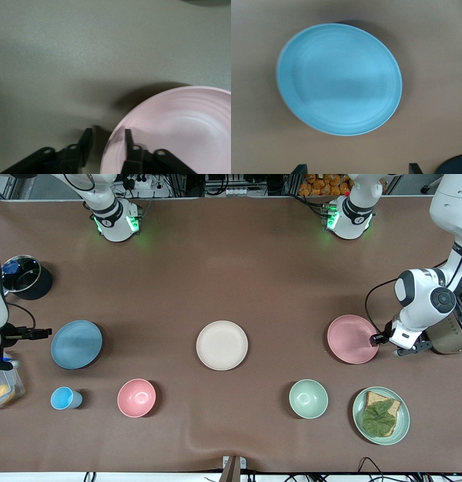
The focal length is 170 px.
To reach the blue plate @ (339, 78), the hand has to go left.
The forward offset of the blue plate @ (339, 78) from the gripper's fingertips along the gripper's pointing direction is 0.14 m.
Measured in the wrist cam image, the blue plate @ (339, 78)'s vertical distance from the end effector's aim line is 0.09 m up.
